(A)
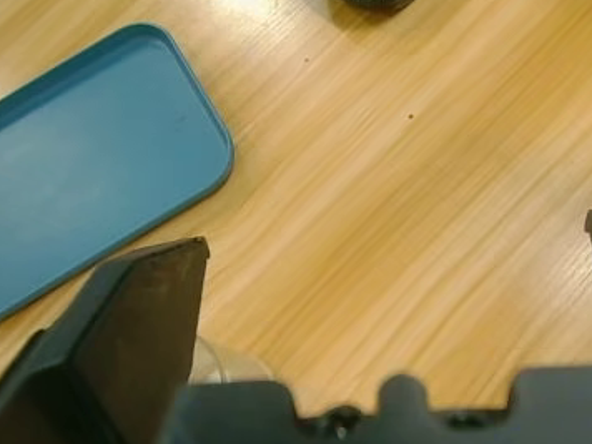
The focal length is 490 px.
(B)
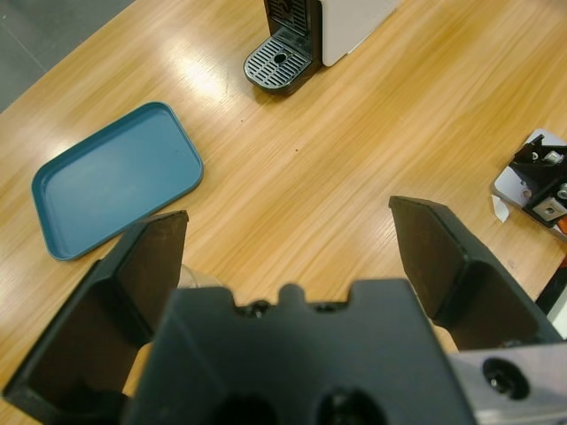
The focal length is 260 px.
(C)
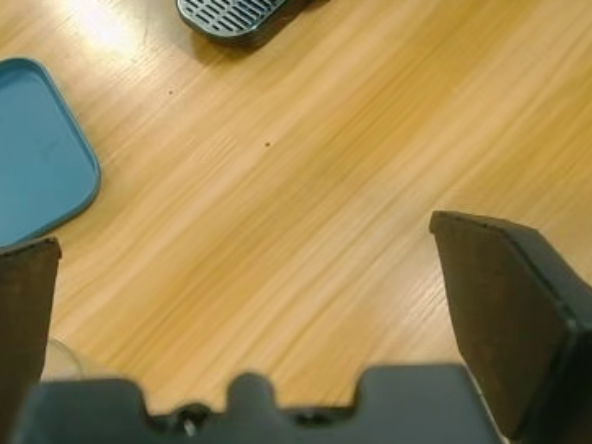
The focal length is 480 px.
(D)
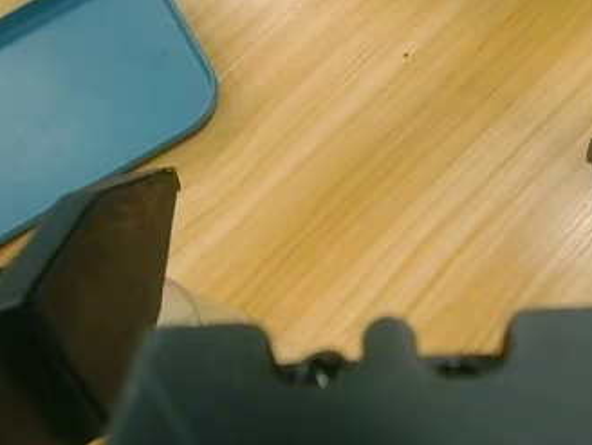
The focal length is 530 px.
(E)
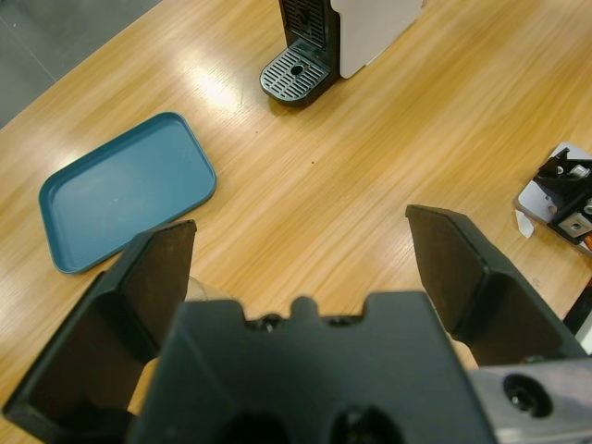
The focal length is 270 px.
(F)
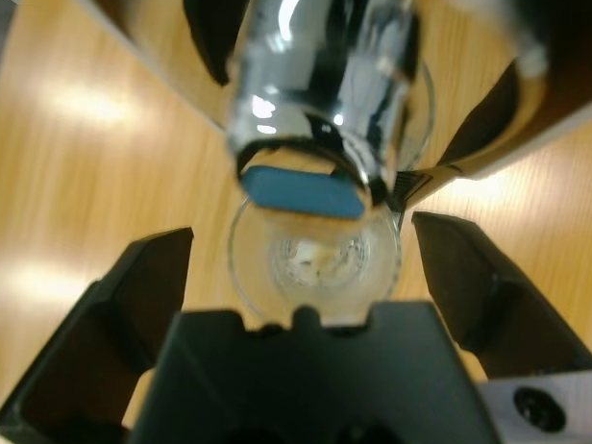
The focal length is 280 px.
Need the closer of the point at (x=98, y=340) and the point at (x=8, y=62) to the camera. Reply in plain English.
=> Looks like the point at (x=98, y=340).
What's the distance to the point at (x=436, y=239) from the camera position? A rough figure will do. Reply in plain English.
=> Roughly 10 centimetres from the viewpoint.
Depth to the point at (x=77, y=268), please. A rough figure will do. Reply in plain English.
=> The depth is 26 centimetres.
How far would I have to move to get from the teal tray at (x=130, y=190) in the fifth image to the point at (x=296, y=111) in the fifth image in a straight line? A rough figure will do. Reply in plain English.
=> The distance is about 26 centimetres.
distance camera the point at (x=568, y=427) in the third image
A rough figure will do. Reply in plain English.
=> Maybe 8 centimetres.
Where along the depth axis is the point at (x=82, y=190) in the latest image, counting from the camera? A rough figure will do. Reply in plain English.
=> The depth is 26 centimetres.
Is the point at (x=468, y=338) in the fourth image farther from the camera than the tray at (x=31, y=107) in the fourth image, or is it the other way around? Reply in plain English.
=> The tray at (x=31, y=107) in the fourth image is further.
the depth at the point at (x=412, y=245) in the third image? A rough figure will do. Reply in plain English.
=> I'd estimate 34 centimetres.
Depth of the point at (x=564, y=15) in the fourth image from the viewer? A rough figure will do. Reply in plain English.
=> 33 centimetres or so.
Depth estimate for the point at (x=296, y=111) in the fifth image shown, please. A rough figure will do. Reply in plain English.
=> Looks like 40 centimetres.
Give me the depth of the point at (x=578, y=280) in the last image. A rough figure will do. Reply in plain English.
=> Looks like 19 centimetres.
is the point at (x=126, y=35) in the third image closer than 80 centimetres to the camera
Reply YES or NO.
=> YES
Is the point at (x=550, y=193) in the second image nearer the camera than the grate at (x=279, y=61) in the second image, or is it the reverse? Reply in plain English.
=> Should be the point at (x=550, y=193) in the second image.
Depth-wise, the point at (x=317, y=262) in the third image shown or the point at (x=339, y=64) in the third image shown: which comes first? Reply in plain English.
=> The point at (x=317, y=262) in the third image shown is the nearer one.
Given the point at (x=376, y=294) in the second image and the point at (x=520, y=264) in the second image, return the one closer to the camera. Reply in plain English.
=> The point at (x=376, y=294) in the second image is the nearer one.
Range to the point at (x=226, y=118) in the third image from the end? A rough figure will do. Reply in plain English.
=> The depth is 38 centimetres.
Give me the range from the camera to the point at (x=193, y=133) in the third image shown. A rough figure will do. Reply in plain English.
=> The point at (x=193, y=133) in the third image shown sits about 39 centimetres away.
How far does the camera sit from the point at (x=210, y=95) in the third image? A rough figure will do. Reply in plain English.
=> Depth: 40 centimetres.
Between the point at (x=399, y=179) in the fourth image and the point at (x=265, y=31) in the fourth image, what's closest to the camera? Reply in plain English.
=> Going with the point at (x=399, y=179) in the fourth image.
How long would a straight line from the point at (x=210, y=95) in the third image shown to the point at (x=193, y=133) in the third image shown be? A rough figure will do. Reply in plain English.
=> I'd say 4 centimetres.
